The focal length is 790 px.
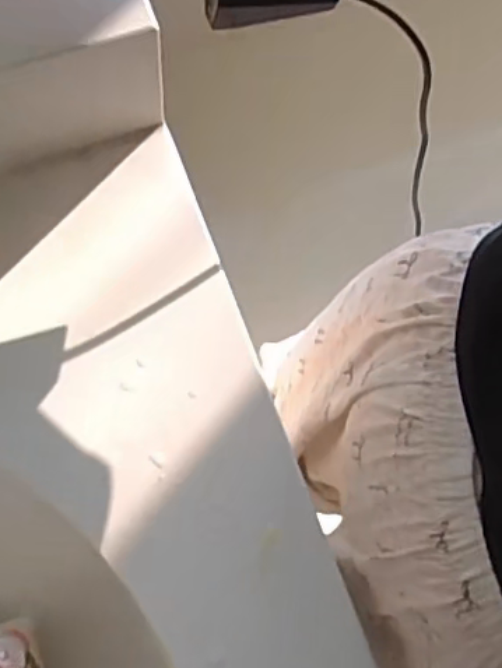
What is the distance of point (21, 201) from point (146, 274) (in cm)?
10.0

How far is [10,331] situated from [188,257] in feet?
0.399

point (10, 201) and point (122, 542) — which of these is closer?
point (122, 542)

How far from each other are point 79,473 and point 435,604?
0.678 ft

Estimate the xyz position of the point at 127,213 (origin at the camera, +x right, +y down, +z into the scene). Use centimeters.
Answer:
(-8.2, -8.0, 51.0)

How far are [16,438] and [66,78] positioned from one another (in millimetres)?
217

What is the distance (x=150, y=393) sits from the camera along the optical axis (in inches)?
18.52

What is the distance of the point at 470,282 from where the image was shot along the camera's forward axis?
0.426m

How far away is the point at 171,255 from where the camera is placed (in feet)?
1.659

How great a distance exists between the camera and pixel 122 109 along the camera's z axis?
501 millimetres

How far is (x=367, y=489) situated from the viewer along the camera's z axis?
425 mm

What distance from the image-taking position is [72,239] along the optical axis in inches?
19.57

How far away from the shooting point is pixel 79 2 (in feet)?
1.537

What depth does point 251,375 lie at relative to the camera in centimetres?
48.0

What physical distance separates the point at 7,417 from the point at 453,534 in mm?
261

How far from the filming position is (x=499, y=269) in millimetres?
409

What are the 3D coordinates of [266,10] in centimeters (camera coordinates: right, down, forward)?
(0.7, -17.6, 42.1)

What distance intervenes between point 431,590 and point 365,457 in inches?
2.89

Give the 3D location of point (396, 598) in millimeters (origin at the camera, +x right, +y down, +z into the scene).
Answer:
(71, 132, 409)
